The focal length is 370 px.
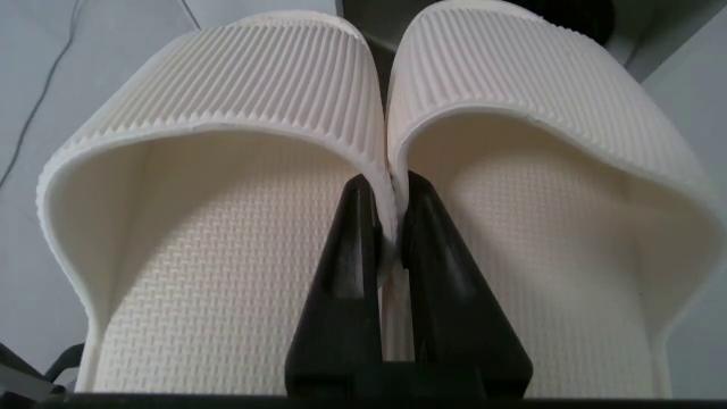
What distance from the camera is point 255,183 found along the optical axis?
7.99 inches

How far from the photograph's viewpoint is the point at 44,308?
0.81 metres

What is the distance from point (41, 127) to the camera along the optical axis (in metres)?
0.94

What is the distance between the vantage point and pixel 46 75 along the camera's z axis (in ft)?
3.25

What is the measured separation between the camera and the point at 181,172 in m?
0.19

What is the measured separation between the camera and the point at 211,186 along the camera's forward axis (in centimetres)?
20.3

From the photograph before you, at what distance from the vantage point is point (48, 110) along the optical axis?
95.0 centimetres
